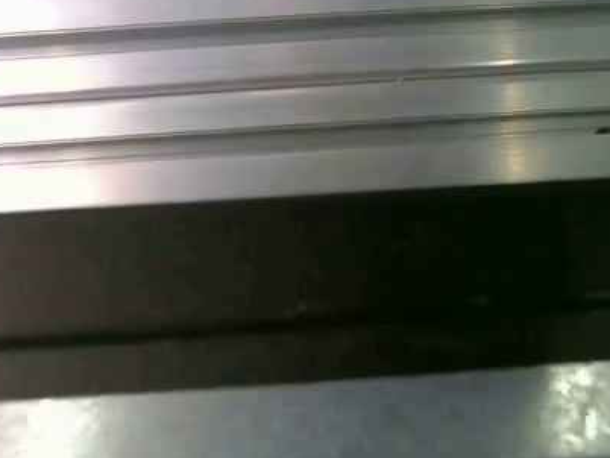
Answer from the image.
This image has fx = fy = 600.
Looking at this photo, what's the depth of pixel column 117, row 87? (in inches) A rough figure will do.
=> Approximately 9 in.
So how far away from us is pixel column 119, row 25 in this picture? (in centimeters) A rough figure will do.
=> Approximately 22 cm.
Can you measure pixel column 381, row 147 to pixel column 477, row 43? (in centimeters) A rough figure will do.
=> They're about 5 cm apart.
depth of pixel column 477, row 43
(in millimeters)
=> Around 221 mm.
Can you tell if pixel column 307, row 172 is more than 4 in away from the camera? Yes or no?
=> yes
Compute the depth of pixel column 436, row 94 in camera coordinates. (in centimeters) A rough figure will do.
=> Approximately 22 cm.
